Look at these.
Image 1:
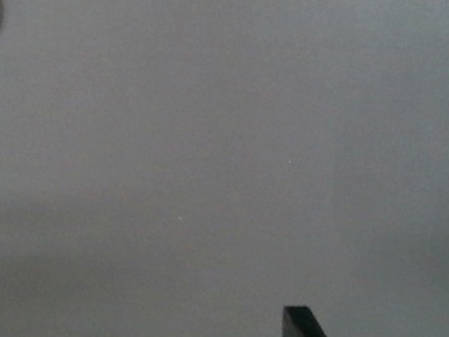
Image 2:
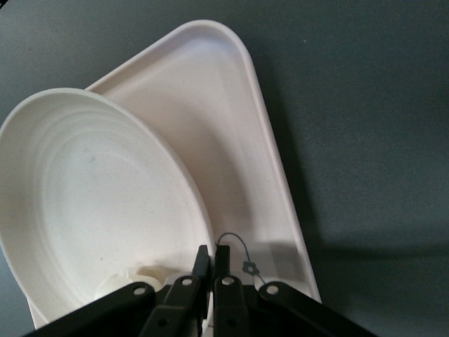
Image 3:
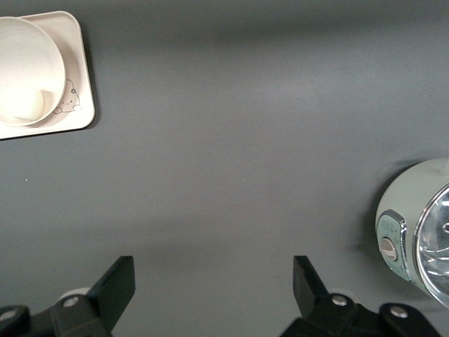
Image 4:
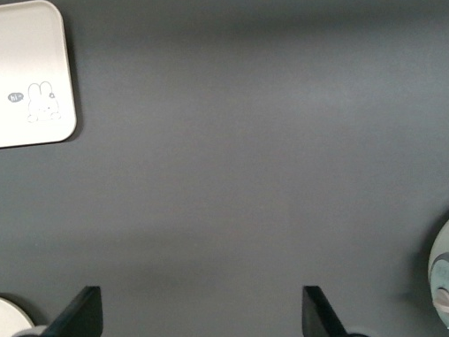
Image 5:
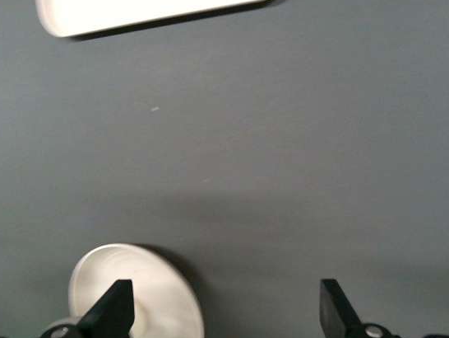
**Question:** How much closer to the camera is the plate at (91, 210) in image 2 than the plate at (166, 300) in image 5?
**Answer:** 17.6 centimetres

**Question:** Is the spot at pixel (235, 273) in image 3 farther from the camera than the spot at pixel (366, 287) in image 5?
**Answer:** yes

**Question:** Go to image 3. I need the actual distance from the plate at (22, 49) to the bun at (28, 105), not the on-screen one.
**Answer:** 11.0 centimetres

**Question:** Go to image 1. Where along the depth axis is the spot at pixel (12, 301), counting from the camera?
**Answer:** 55.4 centimetres

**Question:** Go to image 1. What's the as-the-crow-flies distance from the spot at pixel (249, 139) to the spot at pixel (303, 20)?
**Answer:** 12.4 centimetres

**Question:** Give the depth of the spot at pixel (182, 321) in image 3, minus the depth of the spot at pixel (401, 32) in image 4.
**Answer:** 7.9 centimetres

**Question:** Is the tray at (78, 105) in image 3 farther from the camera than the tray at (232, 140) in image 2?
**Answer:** yes

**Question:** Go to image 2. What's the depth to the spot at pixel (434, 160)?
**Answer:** 11.8 centimetres

